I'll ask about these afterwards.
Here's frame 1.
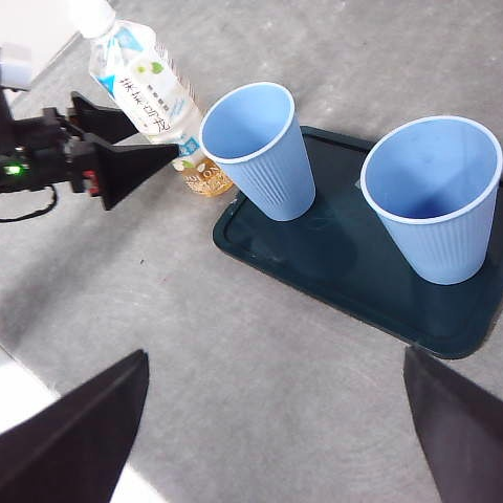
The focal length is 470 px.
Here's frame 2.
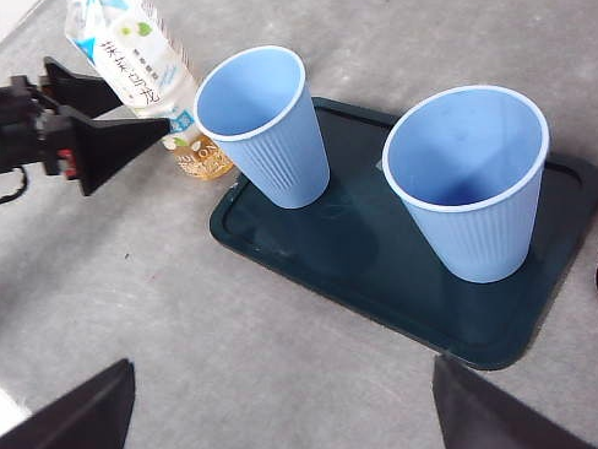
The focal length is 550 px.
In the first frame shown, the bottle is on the left.
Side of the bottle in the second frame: left.
